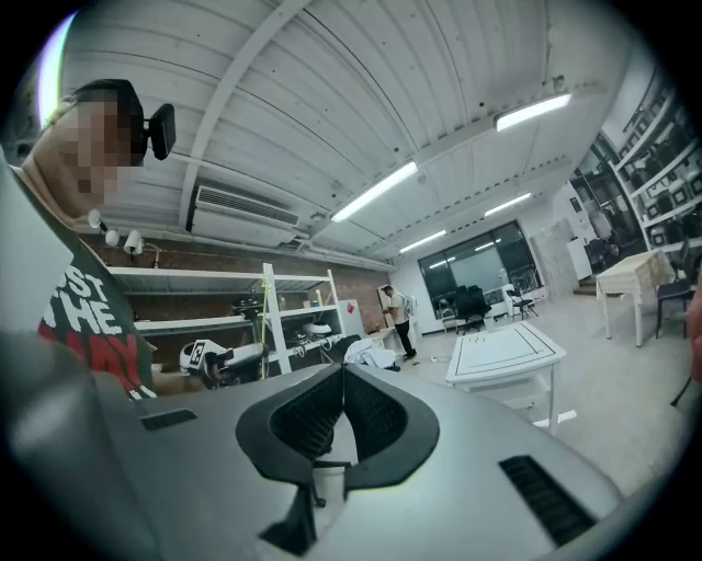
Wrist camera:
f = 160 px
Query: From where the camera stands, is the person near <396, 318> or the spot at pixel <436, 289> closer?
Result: person near <396, 318>
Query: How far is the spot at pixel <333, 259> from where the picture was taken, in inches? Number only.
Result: 138.0
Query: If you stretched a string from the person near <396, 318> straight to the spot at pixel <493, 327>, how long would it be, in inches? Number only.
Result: 98.7
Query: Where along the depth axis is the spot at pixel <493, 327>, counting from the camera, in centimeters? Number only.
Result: 107.4
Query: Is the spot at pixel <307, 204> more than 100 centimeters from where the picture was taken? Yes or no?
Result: Yes
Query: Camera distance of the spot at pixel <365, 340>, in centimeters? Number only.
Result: 214.6
